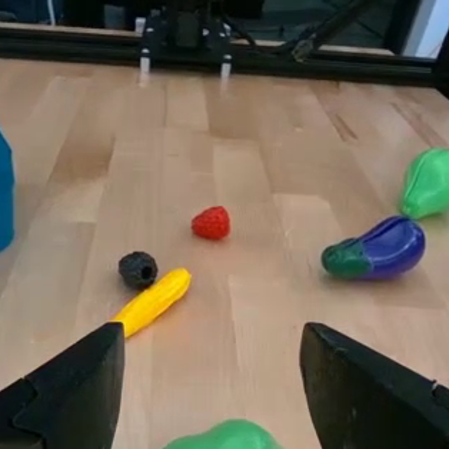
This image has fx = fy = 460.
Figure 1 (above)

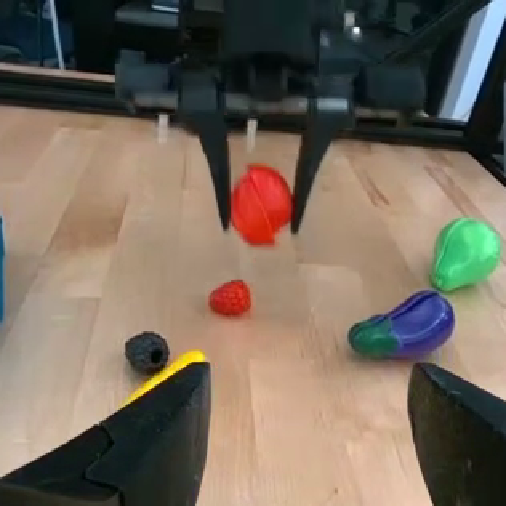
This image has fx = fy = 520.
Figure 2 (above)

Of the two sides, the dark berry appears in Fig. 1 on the left.
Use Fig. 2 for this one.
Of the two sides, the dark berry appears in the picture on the left.
